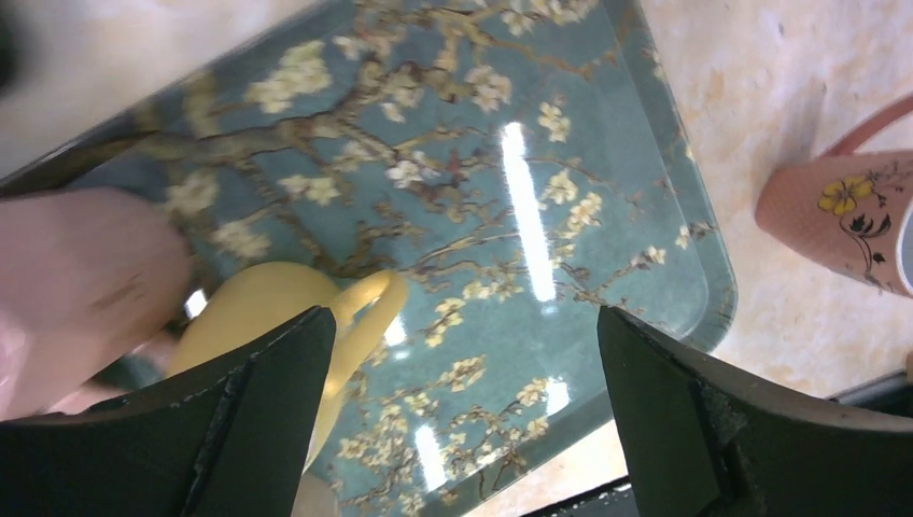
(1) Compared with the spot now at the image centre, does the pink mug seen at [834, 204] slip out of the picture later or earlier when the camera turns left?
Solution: Earlier
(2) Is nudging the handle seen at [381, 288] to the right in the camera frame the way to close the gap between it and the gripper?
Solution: Yes
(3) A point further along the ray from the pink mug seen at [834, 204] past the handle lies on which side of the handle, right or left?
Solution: Left
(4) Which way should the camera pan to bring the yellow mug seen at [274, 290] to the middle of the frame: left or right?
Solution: Left
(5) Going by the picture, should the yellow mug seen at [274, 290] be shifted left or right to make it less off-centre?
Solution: Right
